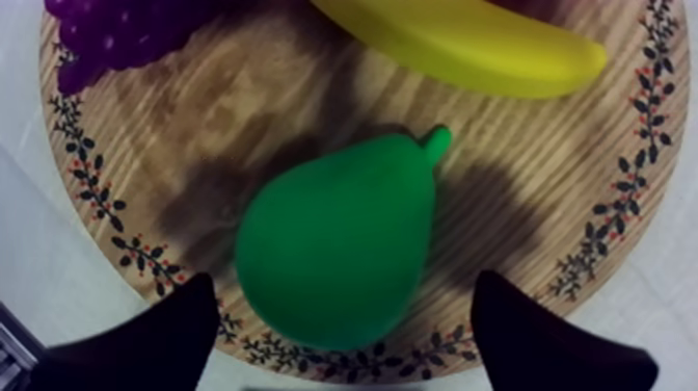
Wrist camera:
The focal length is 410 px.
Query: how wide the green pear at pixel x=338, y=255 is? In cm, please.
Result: 6.1 centimetres.
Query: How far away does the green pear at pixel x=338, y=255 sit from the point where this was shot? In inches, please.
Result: 4.6 inches.
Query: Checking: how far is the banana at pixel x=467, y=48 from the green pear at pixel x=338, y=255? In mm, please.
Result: 73 millimetres.
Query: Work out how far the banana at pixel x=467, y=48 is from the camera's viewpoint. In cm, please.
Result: 11.3 centimetres.
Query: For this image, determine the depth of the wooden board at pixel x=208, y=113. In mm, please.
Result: 155 millimetres.
